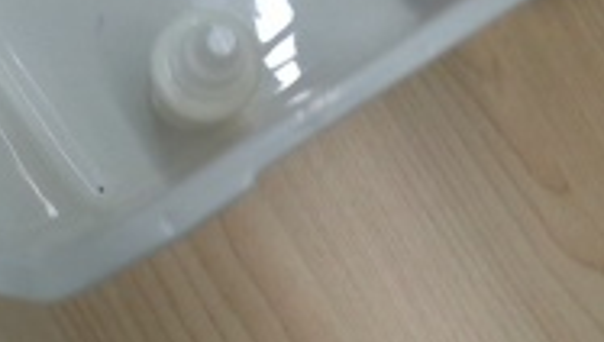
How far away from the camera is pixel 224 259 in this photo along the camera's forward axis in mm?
243

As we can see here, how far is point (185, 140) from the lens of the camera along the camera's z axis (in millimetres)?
241

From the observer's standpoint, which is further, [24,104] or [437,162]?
[437,162]

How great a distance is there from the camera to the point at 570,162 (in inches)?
10.46

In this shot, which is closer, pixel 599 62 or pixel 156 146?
pixel 156 146

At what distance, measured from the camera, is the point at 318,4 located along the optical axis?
9.83 inches

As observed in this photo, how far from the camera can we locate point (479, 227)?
10.21 inches

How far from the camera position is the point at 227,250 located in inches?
9.58

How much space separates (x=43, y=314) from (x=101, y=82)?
83mm

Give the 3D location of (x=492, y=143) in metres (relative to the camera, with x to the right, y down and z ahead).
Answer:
(0.067, -0.009, 0.261)

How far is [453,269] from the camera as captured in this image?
25.7cm

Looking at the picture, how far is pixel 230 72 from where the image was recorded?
225mm

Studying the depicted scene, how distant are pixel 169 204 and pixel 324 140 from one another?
0.059 metres

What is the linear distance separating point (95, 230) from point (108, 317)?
0.101 feet

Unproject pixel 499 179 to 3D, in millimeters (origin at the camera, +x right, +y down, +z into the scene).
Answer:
(69, 4, 261)

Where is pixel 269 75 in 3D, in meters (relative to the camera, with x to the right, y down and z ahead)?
(-0.012, -0.032, 0.245)

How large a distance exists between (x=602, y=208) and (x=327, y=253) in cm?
10.2

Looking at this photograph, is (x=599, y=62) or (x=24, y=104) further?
(x=599, y=62)

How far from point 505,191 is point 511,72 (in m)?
0.042

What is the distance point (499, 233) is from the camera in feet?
0.855

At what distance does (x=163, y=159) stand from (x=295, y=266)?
5.9 cm
